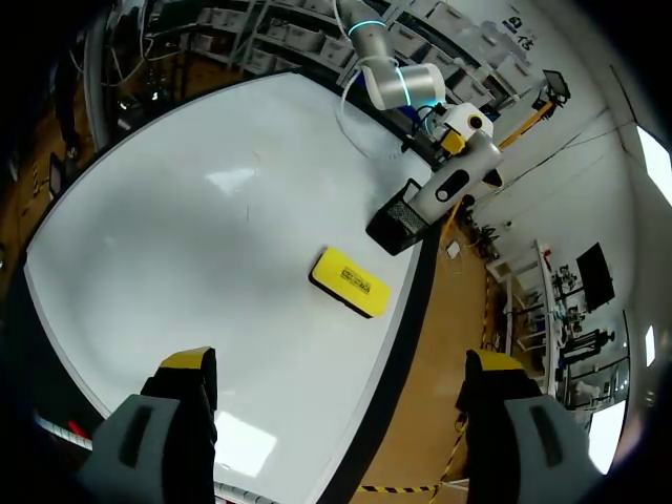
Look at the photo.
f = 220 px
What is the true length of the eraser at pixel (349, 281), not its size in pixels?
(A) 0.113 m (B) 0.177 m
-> A
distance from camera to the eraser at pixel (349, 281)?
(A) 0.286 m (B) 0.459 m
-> A
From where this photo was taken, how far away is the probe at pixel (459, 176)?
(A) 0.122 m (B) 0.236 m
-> B
